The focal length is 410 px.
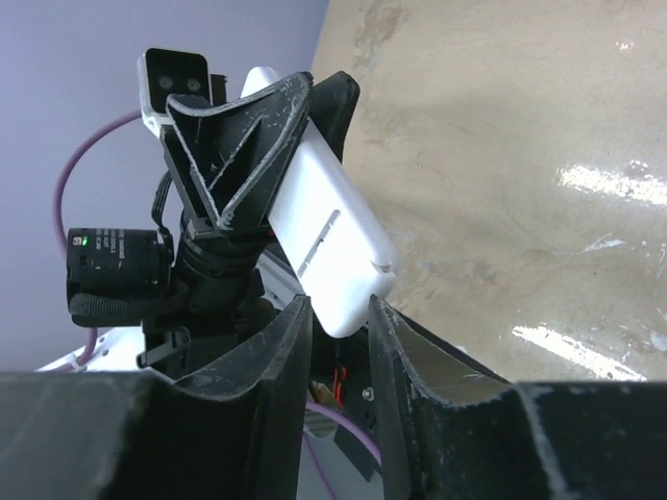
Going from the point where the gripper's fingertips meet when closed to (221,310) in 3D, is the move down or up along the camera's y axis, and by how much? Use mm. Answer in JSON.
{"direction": "down", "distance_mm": 23}

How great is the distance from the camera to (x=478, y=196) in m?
0.35

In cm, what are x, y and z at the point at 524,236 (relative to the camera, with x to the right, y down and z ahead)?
(14.2, -1.5, 31.6)

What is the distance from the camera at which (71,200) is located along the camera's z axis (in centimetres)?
53.4

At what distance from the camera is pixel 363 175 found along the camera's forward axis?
48.4cm

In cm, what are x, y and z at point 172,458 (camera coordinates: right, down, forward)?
(-1.6, 1.9, 3.8)

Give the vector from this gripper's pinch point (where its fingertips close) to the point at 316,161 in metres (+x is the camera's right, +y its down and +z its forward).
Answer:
(-0.010, -0.058, 0.027)

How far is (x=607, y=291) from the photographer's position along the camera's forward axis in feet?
0.87

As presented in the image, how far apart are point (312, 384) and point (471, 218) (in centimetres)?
24.8

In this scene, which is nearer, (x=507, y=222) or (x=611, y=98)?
(x=611, y=98)

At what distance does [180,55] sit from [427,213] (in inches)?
9.72

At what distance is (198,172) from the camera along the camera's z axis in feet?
0.70

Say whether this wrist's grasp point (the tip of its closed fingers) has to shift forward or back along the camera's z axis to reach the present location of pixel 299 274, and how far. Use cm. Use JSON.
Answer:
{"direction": "forward", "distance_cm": 4.6}

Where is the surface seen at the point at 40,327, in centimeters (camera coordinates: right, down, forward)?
(-42.0, 9.9, 56.3)

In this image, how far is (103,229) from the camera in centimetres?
25.7

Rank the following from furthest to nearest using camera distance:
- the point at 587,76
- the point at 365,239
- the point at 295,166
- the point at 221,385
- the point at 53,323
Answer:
the point at 53,323
the point at 587,76
the point at 295,166
the point at 365,239
the point at 221,385

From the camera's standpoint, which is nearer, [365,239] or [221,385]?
[221,385]

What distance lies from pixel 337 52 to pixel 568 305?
1.482 ft

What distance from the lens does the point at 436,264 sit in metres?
0.38

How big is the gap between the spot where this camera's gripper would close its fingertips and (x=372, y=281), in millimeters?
17

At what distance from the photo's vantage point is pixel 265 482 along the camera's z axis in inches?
2.76

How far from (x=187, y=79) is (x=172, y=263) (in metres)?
0.12

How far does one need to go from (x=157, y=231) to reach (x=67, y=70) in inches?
14.17

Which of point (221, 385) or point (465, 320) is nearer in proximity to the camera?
point (221, 385)

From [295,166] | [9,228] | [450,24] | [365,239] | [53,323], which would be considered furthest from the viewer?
[53,323]

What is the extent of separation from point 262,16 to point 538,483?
668 millimetres

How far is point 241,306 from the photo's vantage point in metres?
0.36
